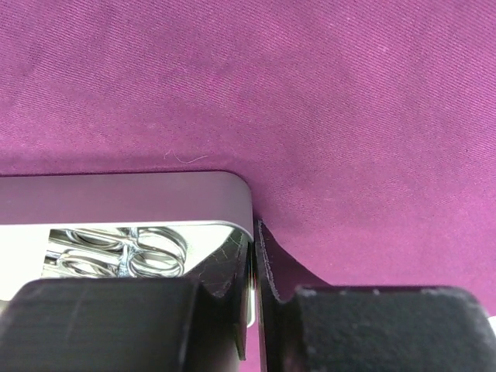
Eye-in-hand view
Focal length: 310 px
Measured at the fingertips, my distance to the purple cloth at (350, 108) is 72 millimeters.
